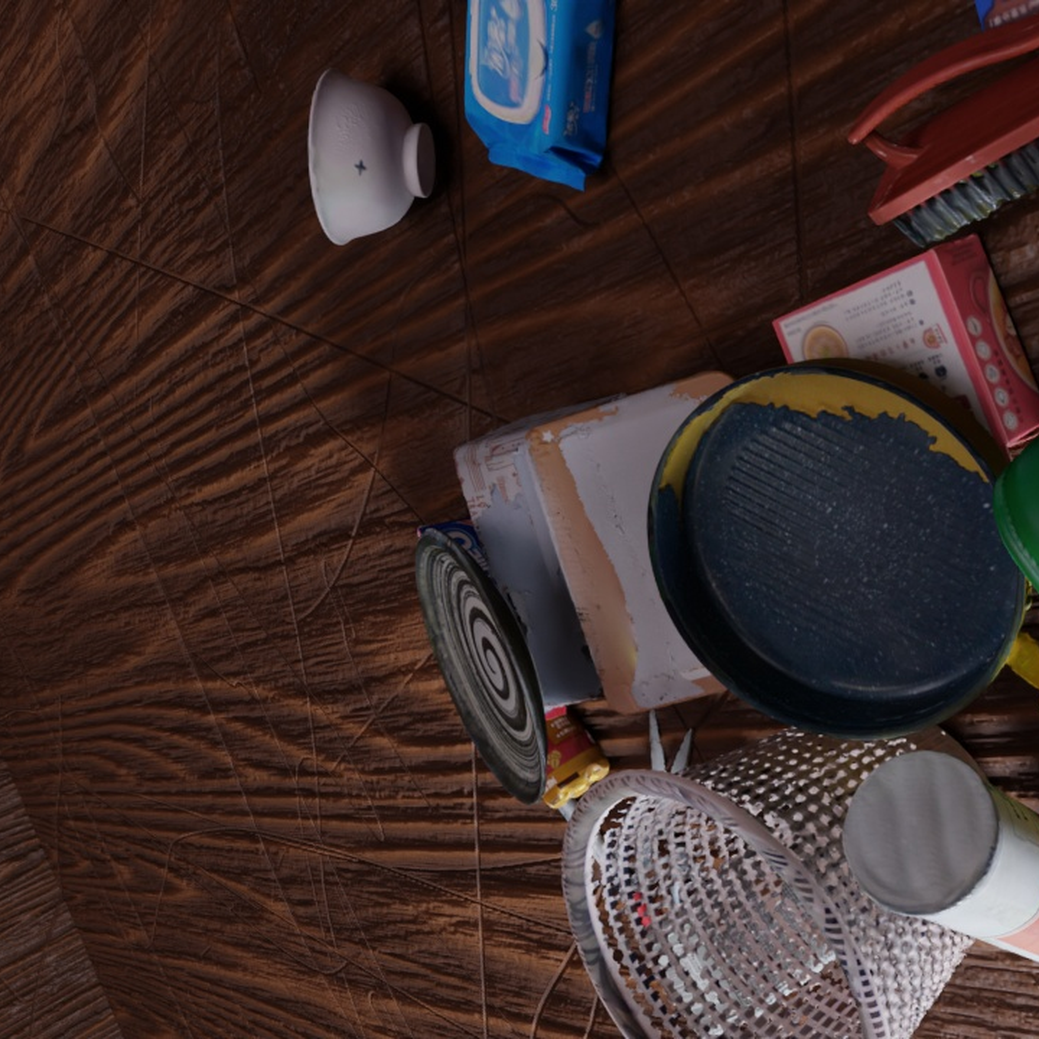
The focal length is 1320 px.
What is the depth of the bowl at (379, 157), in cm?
91.6
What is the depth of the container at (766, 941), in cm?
87.7
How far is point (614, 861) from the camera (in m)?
1.054
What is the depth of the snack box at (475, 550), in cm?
96.5
